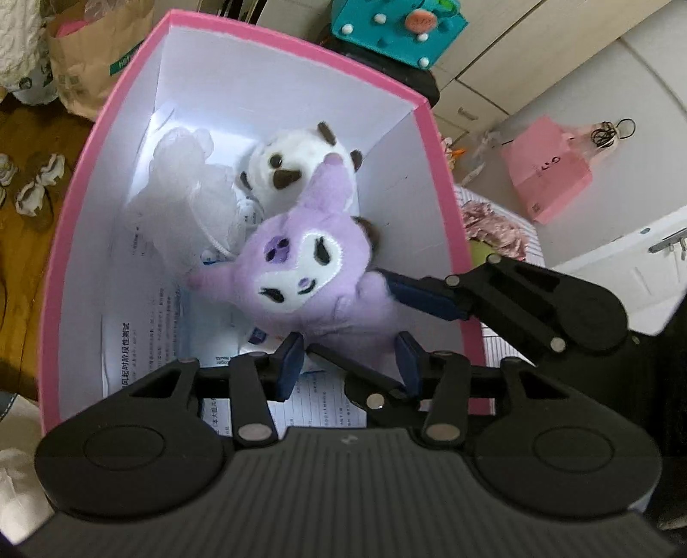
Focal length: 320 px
> As seen in the photo, which lies farther from the camera: the surface at (559, 196) or the surface at (147, 28)?
the surface at (559, 196)
> Of the purple plush toy seen at (309, 279) and the pink box seen at (446, 206), which lies nearer to the camera?
the purple plush toy
> Tell me the distance from the camera to the surface at (599, 345).
10.5 centimetres
